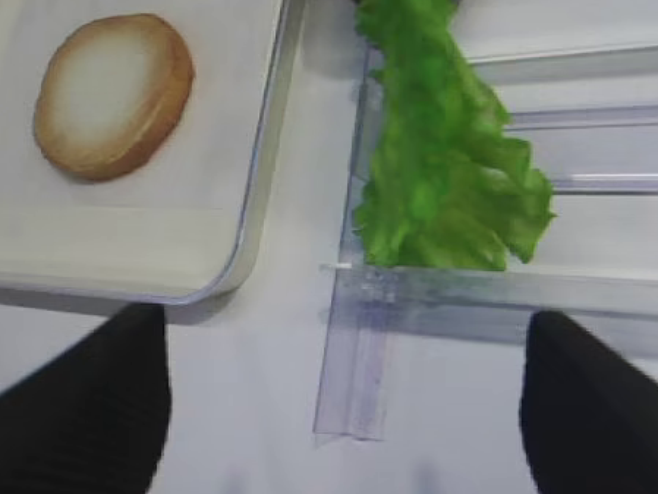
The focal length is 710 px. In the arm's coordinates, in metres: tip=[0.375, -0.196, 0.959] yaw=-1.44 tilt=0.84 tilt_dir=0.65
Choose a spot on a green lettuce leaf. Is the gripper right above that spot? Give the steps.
Green lettuce leaf: pixel (431, 189)
Spot straight below the gripper: (566, 396)
Gap right in the picture: about -0.016 m
Gap up in the picture: about 0.055 m
Picture right, in the arm's axes = (cos(yaw), sin(yaw)) = (cos(-1.44), sin(-1.44)) = (0.130, -0.991)
Picture up, in the arm's axes = (-sin(yaw), cos(yaw)) = (0.991, 0.130)
Move = gap right * picture right + gap up * picture up = -0.016 * (0.130, -0.991) + 0.055 * (0.991, 0.130) = (0.052, 0.023) m
Goal = tip + move = (0.375, -0.196) + (0.052, 0.023) = (0.427, -0.173) m
Length of the move = sqrt(0.052^2 + 0.023^2) = 0.057 m
Lined up (within 0.02 m)? 0.057 >= 0.02, so no
